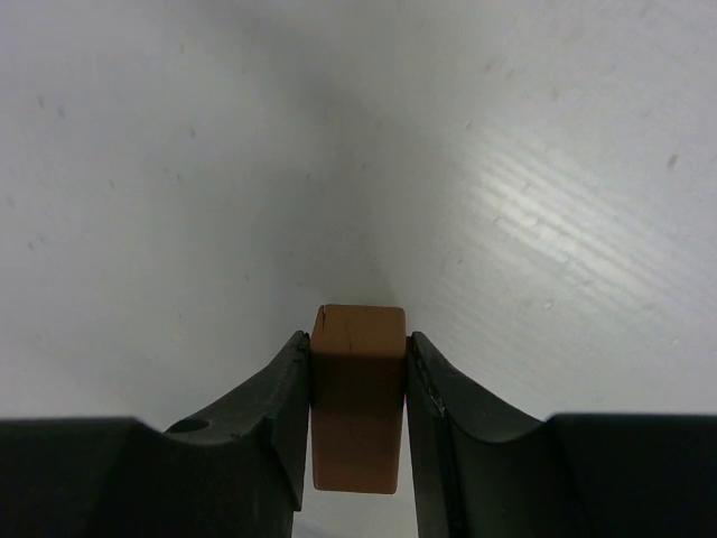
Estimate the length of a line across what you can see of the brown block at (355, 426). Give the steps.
True span ≈ 6.6 cm
Edges: (354, 491), (359, 306)
Span in the image = √((359 - 354)² + (491 - 306)²) = 185 px
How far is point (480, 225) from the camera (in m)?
0.155
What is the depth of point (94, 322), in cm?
18.8
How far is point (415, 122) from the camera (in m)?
0.147
